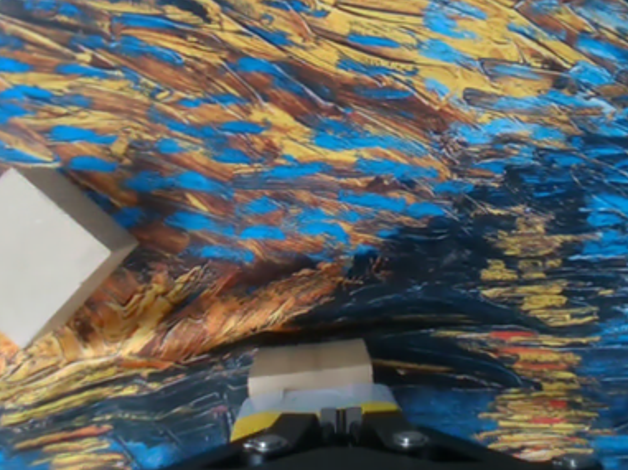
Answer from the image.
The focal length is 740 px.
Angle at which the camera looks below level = 86°
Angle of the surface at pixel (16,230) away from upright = 90°
